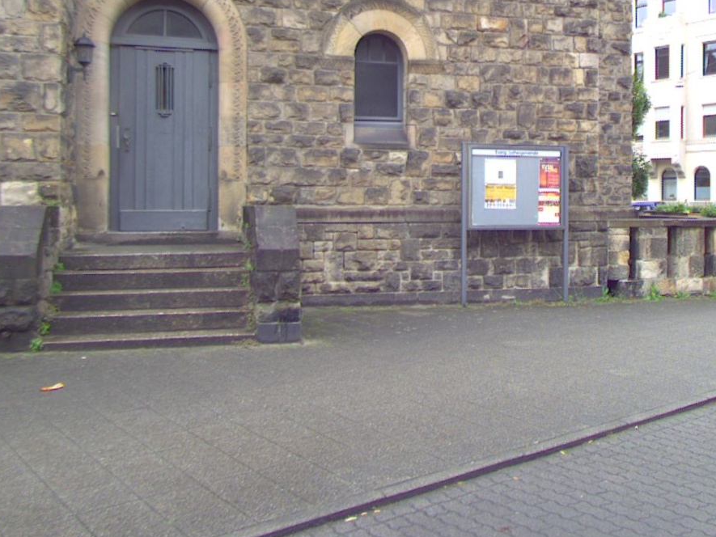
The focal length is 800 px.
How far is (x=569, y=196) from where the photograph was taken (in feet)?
33.5

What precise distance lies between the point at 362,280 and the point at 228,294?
233 cm

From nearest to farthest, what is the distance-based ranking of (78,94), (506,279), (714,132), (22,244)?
(22,244) < (78,94) < (506,279) < (714,132)

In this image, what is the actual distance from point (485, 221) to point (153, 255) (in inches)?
158

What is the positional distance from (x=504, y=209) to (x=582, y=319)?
1.87 meters

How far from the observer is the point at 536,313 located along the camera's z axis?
30.4 feet

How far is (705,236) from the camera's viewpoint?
11042 millimetres

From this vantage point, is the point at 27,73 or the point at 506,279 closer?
the point at 27,73

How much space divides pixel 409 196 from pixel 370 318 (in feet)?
6.37

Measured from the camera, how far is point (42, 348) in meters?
7.28

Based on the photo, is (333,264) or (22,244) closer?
(22,244)

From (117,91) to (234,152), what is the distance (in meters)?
1.51

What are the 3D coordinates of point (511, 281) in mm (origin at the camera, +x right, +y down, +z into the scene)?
(2019, 169, 10387)

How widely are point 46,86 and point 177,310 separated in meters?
2.60

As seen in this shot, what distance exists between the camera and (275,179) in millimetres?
9834

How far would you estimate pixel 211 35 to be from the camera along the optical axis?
9892mm

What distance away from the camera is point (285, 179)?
986 cm

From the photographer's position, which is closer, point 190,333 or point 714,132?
point 190,333

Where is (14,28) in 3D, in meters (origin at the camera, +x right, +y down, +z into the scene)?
(-3.36, -2.30, 8.21)

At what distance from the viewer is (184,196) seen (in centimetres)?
992

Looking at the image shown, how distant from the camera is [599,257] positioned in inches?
418

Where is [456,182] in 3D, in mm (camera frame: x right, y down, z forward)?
(1283, -1060, 10221)

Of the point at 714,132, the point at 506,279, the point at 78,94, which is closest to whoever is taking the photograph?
the point at 78,94
